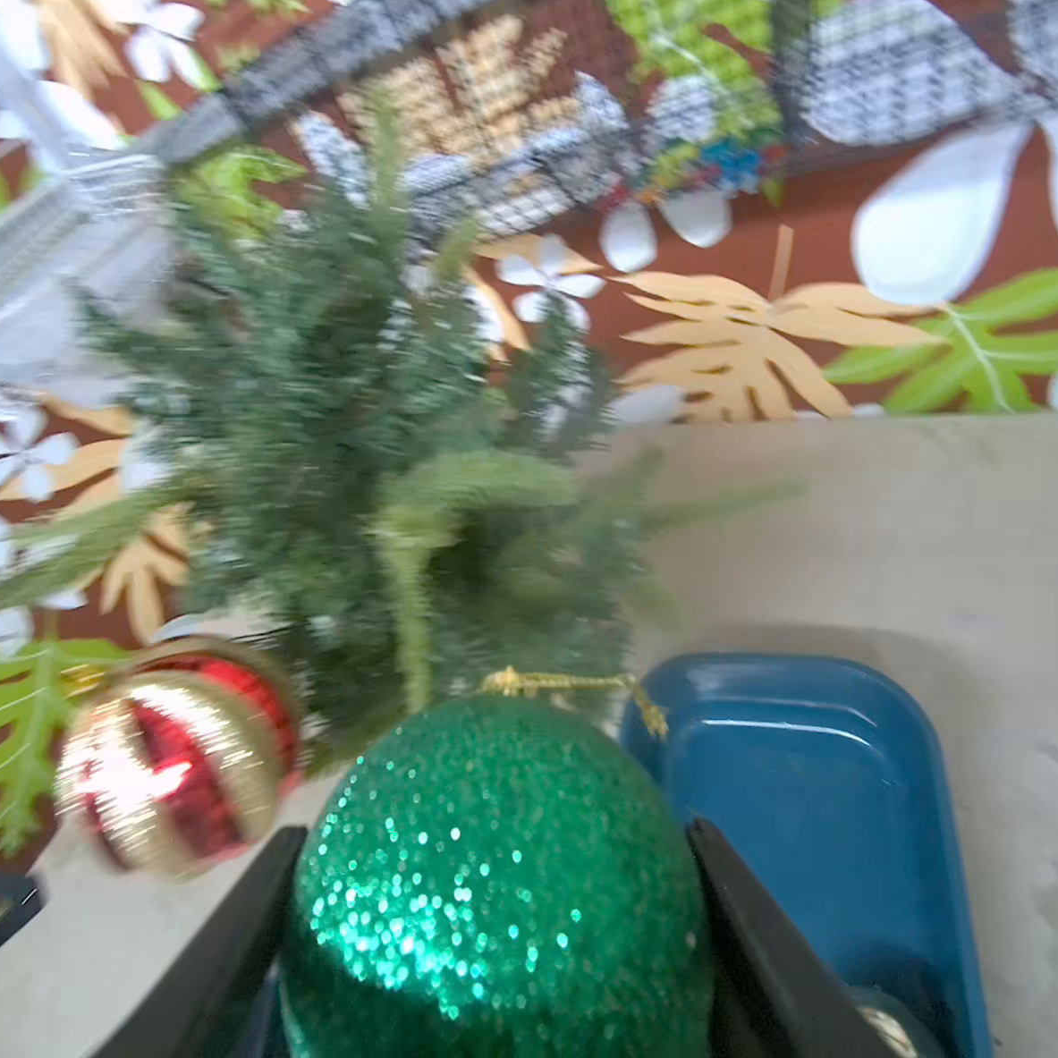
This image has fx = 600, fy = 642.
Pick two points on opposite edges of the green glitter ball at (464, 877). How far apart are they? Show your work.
True size ~ 5.0 cm
Edge pixels: (295, 877), (698, 877)
Apparent size = 698 - 295 = 403 px
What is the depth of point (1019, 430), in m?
0.451
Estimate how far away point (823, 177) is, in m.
0.418
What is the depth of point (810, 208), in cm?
43.4
